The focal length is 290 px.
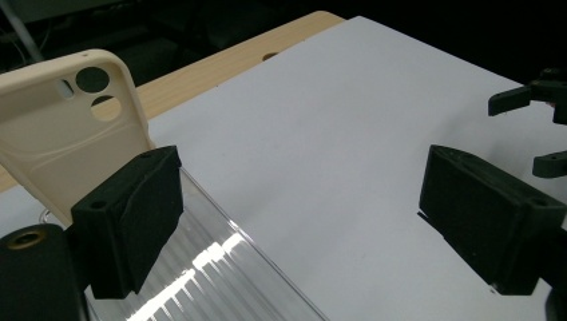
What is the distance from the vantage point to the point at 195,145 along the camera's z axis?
1.153ft

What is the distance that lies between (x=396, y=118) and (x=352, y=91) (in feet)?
0.26

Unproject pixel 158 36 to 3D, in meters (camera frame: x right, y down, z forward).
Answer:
(-0.724, -0.720, 1.674)

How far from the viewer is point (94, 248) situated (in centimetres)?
6.3

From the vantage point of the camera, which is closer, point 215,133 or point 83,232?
point 83,232

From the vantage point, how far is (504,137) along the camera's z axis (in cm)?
41.4

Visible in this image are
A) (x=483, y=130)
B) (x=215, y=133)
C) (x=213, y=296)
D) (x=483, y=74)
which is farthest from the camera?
(x=483, y=74)

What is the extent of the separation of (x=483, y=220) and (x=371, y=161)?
29.3cm

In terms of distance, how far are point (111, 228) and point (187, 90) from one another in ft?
1.38

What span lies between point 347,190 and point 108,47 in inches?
68.07

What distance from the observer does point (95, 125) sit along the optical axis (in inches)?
7.55

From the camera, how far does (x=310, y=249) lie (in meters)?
0.28

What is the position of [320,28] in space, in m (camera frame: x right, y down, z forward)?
(0.079, -0.283, 0.619)

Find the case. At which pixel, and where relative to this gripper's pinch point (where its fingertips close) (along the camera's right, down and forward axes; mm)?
(64,127), offset (-146, -23, 67)

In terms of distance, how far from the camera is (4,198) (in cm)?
28.5

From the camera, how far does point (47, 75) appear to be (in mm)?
150

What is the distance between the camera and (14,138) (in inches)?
6.40

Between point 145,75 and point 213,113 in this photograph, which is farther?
point 145,75
